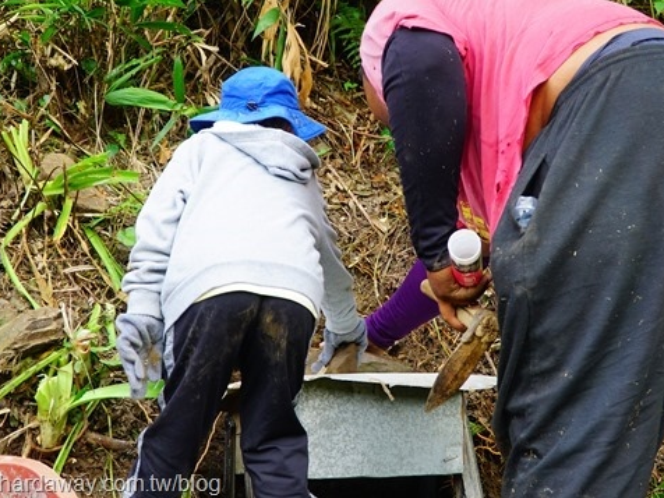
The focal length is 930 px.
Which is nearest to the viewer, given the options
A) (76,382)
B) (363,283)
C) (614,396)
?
(614,396)

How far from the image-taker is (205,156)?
2.47 m

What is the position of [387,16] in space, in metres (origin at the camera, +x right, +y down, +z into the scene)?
(0.12, -0.51, 2.04)

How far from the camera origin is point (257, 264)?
231 cm

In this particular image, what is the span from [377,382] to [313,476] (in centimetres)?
32

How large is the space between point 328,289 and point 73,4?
1.68 metres

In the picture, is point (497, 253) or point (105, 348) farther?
point (105, 348)

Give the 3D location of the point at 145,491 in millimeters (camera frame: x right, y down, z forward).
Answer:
(-496, 646, 2494)

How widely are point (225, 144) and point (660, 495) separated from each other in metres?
1.86

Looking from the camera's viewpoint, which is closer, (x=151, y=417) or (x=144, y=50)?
(x=151, y=417)

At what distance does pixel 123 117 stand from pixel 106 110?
7cm

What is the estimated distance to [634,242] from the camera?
1560 mm

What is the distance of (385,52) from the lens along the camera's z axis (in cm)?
201

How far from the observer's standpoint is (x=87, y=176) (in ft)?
11.0

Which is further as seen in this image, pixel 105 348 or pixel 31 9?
pixel 31 9

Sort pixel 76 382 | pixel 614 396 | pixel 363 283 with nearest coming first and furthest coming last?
pixel 614 396, pixel 76 382, pixel 363 283

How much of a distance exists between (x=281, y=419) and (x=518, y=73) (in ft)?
3.80

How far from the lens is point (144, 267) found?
8.08 ft

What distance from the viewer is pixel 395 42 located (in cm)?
197

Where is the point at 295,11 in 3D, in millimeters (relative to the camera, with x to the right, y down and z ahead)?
(-165, -1061, 4167)

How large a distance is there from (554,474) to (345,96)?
9.52 ft

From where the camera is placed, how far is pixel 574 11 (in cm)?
177

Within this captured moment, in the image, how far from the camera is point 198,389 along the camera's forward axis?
7.89 feet
